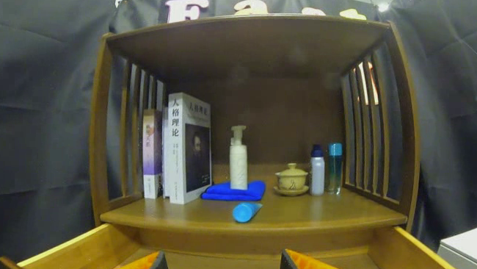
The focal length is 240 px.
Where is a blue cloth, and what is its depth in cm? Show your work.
Position in the image: (219, 192)
Endpoints: (206, 191), (265, 191)
Span in the image = 265 - 206 = 59 px
True span ≈ 13.6 cm
Distance from the camera = focal length · true span / span in the image = 240 · 13.6 / 59 = 55.3 cm
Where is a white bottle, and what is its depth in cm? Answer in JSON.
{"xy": [238, 149], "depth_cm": 57.5}
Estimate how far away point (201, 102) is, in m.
0.593
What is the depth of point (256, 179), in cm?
66.7
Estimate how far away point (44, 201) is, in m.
0.727
